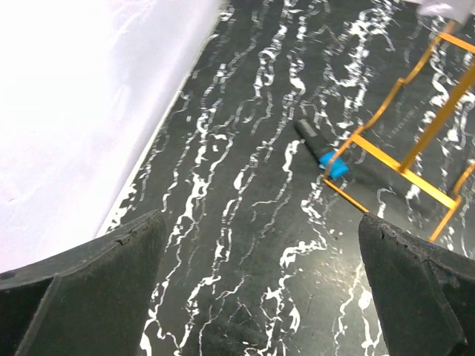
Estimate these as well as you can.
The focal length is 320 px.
**Question:** Give me the side offset to the blue-capped marker, measured from the fingertips.
**Answer:** Right 0.077 m.

**Question:** Please tell me the depth of the blue-capped marker as seen from the camera.
**Answer:** 0.452 m.

